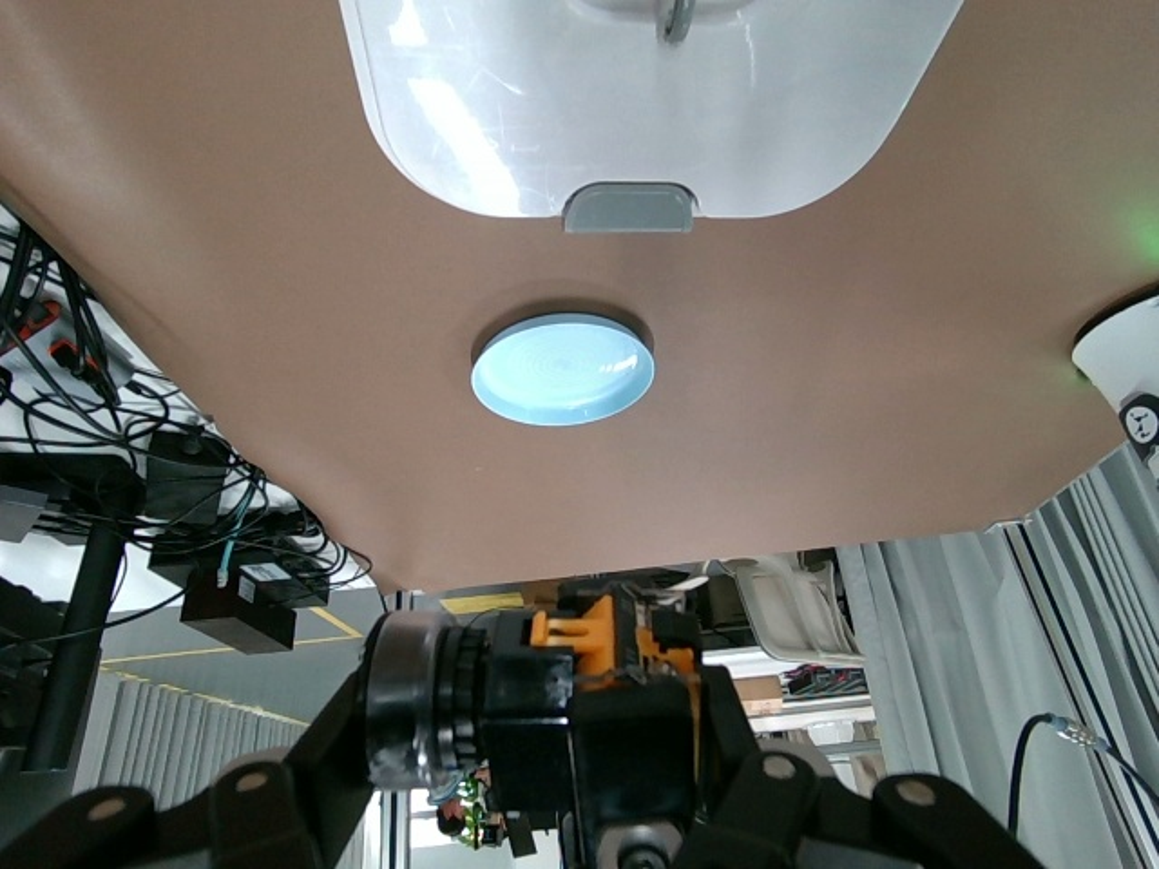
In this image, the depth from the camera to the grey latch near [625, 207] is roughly 34 centimetres.
